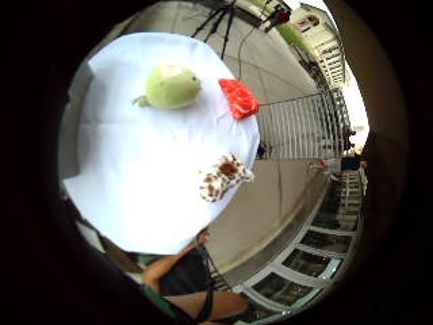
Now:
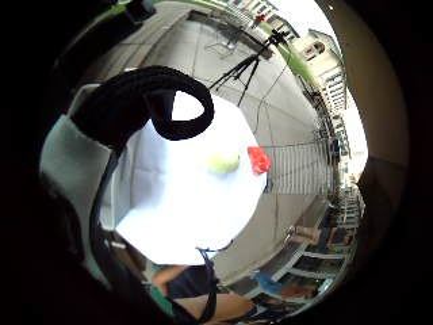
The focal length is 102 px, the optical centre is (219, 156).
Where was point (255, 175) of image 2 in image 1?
[236, 119]
